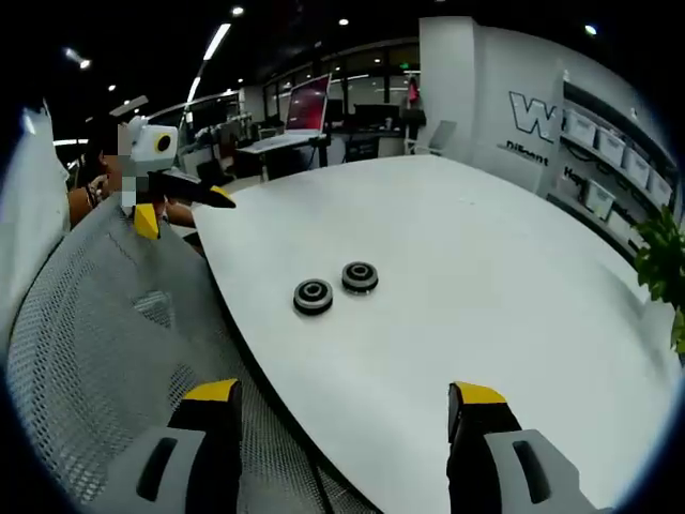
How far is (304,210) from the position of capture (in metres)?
0.446

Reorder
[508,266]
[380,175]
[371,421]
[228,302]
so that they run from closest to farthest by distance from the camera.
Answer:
[371,421]
[228,302]
[508,266]
[380,175]

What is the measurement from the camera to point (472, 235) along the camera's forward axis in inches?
15.07

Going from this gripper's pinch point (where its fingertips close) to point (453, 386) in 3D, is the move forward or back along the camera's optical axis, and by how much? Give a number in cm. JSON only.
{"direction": "back", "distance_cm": 2.6}

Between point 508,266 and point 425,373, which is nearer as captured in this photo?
point 425,373

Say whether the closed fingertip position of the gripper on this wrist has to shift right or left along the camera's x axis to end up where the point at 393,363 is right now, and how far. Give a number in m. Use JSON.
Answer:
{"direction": "right", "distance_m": 0.041}

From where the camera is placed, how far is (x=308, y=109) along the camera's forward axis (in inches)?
26.80

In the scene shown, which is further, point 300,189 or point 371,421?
point 300,189

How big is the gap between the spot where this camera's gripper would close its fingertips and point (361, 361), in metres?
0.076

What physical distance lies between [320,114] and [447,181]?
0.491m

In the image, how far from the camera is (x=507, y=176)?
876mm

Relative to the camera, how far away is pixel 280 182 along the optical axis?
61.3 cm

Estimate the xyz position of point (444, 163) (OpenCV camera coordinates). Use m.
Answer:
(0.483, -0.537, 0.928)

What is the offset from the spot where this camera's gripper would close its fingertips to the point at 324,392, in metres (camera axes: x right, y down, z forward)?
(-0.021, 0.040, 0.049)

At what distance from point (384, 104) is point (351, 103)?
0.958 meters

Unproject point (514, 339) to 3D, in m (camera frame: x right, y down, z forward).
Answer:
(0.198, 0.077, 0.203)

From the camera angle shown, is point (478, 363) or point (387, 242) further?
point (387, 242)

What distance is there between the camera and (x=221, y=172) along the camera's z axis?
3178mm

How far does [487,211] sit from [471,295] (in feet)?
1.168

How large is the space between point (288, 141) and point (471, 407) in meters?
0.815

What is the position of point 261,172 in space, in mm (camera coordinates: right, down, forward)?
(-1360, -1645, 3246)

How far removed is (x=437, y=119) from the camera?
1.845 metres

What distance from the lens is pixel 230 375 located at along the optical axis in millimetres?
183

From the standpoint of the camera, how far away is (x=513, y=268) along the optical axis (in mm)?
305

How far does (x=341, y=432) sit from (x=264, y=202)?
48.9cm

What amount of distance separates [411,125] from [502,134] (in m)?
1.041

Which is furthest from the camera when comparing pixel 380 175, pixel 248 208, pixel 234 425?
pixel 380 175
